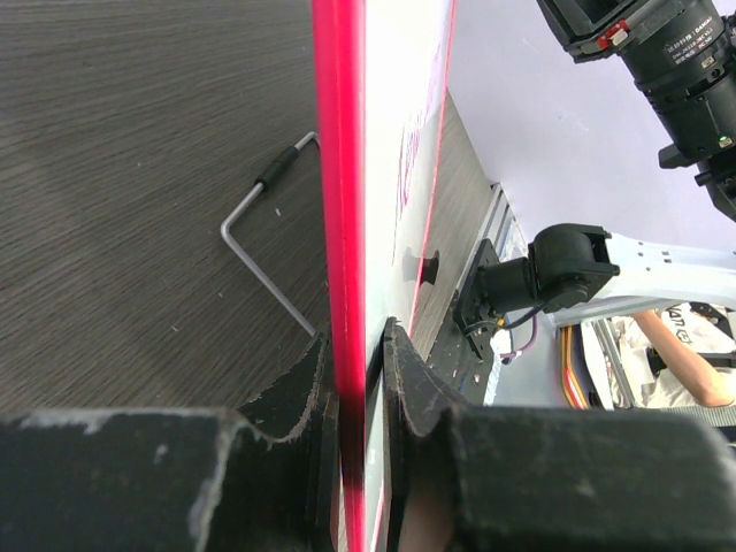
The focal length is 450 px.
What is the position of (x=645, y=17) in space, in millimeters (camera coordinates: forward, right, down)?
(284, 176, -166)

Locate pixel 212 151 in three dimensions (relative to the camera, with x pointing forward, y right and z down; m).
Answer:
(0.275, -0.096, -0.078)

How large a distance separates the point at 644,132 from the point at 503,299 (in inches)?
15.84

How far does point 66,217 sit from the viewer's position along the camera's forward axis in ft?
0.640

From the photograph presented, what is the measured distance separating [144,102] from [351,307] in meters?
0.220

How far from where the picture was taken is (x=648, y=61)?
1.018 ft

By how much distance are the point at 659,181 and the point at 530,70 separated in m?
0.277

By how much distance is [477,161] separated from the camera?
0.756m

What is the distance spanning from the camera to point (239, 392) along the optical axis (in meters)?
0.244

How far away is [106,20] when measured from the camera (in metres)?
0.238

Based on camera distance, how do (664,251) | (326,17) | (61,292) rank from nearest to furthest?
1. (326,17)
2. (61,292)
3. (664,251)

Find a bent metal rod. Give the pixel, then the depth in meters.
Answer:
(251, 263), 0.275 meters

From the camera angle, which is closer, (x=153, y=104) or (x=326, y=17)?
(x=326, y=17)

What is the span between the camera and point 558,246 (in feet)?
1.601

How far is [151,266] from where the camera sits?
0.222 m

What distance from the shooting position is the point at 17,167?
185 mm

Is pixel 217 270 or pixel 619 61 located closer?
pixel 217 270

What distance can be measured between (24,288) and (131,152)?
0.089 m
